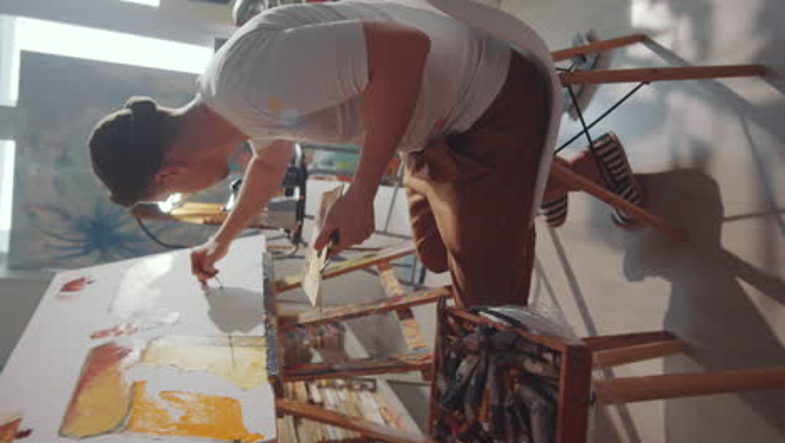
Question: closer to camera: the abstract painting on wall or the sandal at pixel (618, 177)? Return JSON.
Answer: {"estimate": "sandal"}

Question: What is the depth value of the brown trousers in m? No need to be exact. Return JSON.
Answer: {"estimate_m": 0.98}

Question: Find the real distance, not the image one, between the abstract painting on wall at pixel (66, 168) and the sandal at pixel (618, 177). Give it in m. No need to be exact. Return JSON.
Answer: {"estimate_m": 2.11}

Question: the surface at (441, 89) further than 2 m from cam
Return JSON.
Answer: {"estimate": false}

